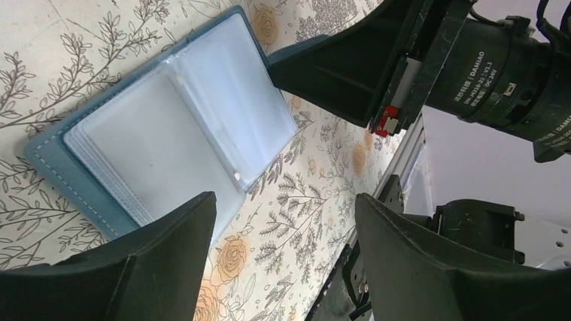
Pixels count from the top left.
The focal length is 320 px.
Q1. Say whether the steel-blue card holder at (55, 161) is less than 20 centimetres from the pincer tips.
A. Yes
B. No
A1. A. Yes

